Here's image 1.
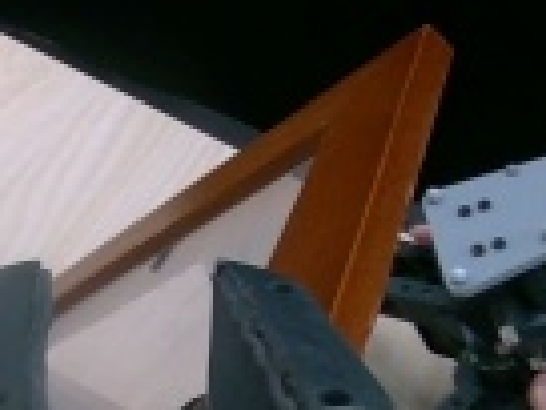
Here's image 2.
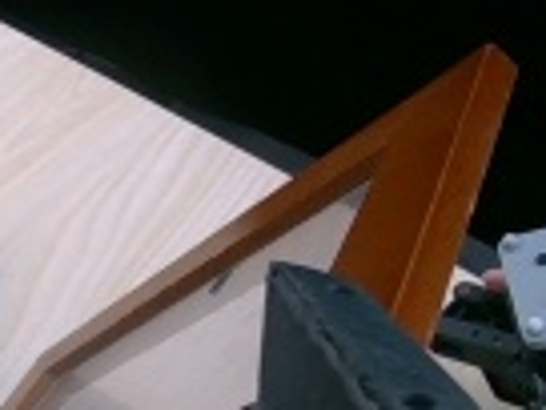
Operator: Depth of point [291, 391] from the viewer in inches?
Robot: 4in
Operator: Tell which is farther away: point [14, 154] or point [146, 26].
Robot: point [146, 26]
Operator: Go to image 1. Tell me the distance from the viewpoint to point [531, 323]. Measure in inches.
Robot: 13in
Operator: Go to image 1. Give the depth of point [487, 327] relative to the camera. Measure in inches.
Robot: 15in
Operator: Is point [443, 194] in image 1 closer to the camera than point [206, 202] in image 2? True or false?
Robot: true
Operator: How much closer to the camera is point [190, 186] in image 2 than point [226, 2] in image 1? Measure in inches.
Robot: 16in
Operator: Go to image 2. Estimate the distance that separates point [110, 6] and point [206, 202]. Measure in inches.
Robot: 24in
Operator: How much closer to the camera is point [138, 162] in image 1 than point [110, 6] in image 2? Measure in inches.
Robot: 21in
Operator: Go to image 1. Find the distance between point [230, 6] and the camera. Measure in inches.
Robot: 37in
